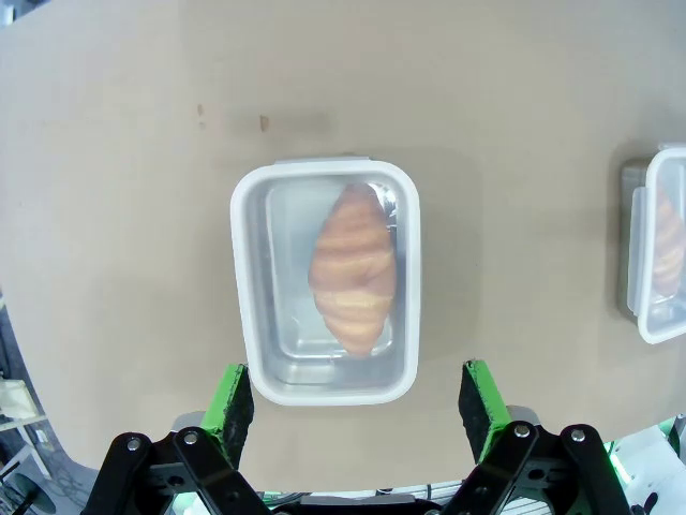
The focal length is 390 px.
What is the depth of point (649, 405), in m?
0.385
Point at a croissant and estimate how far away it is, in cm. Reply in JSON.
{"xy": [354, 260], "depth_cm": 29.1}
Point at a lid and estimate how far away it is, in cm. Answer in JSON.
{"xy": [658, 209], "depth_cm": 28.1}
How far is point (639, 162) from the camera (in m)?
0.302
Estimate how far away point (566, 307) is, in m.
0.346
